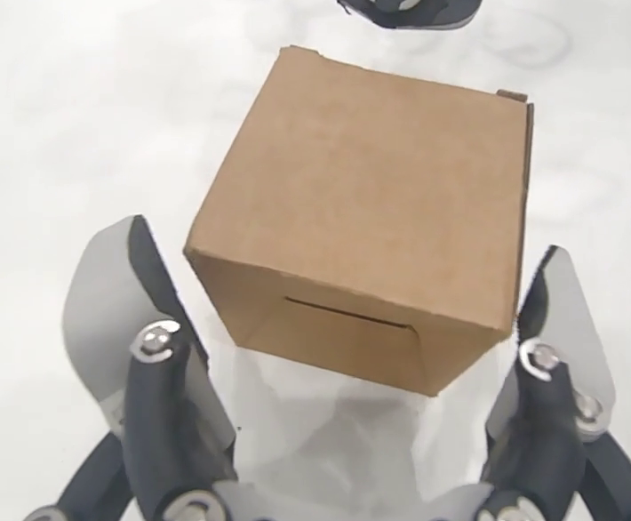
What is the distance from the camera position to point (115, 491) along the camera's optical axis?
0.276 feet

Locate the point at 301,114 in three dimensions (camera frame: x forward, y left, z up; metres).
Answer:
(0.118, 0.004, 0.041)

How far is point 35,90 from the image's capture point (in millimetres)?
242

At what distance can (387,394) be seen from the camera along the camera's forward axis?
16.1 cm

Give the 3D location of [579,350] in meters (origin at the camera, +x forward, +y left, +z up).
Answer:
(0.089, -0.058, -0.020)

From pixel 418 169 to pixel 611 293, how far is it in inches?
5.35

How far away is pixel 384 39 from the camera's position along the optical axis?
10.40 inches

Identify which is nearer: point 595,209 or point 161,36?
point 595,209

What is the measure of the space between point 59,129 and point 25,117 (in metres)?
0.02

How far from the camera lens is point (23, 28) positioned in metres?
0.27

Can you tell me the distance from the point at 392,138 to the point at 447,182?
0.79 inches

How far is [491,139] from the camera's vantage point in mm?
111

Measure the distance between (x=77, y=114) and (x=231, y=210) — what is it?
0.18 meters

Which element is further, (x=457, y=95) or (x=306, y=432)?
(x=306, y=432)

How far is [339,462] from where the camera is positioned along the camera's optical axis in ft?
0.49

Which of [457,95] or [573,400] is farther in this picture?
[457,95]

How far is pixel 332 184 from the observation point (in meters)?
0.11
